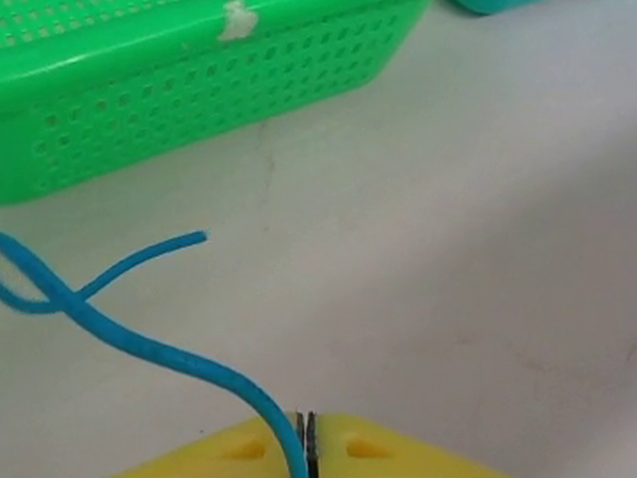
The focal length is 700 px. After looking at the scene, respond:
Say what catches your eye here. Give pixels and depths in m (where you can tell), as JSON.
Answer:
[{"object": "green basket", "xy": [172, 13], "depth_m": 0.161}, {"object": "table", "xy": [579, 261], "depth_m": 0.275}, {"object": "blue cable", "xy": [80, 307]}]

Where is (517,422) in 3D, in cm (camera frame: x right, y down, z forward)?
(6.5, 5.9, 23.3)

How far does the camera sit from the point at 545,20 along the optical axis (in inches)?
14.01

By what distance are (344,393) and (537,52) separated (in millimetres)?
207

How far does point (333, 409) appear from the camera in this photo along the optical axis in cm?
22.2

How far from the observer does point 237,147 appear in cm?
27.0

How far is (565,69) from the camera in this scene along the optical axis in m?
0.337

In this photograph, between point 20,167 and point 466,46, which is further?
point 466,46

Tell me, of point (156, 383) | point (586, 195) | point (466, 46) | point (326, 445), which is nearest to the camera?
point (326, 445)

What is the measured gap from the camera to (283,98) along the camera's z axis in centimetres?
25.7

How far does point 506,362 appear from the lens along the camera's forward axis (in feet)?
0.801

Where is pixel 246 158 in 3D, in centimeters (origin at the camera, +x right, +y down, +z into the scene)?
(-2.8, -3.1, 26.8)

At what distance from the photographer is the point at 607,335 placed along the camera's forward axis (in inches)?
10.19

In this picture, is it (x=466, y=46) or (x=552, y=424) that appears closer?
(x=552, y=424)

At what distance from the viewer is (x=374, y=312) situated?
9.60 inches

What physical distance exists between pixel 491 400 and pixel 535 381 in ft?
0.063

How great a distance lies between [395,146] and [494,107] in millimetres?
57

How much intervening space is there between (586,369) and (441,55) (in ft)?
0.508
